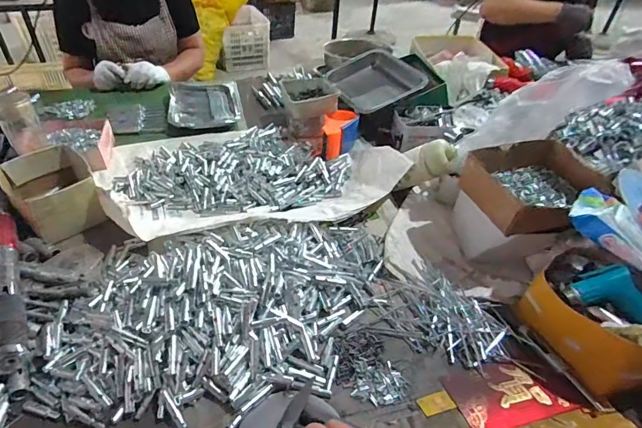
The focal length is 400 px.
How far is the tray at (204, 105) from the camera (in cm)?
111.7
